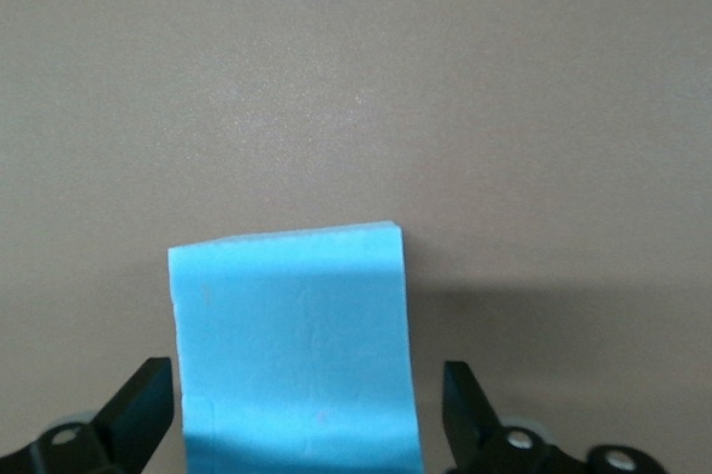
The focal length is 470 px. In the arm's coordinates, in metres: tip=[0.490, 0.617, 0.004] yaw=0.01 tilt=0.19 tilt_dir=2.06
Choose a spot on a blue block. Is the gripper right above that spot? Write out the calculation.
Blue block: pixel (298, 357)
Going straight down, the gripper lands at: (312, 371)
Error right in the picture ≈ 0.004 m
Error up in the picture ≈ 0.019 m
Picture right, in the arm's axes = (cos(yaw), sin(yaw)) = (cos(0.01), sin(0.01)) = (1.000, 0.010)
Picture up, in the arm's axes = (-sin(yaw), cos(yaw)) = (-0.010, 1.000)
Move = error right × picture right + error up × picture up = 0.004 × (1.000, 0.010) + 0.019 × (-0.010, 1.000) = (0.004, 0.019) m
Goal = tip + move = (0.490, 0.617) + (0.004, 0.019) = (0.494, 0.636) m
Length of the move = √(0.004² + 0.019²) = 0.019 m
Lined up (within 0.02 m)? 0.019 < 0.02, so yes
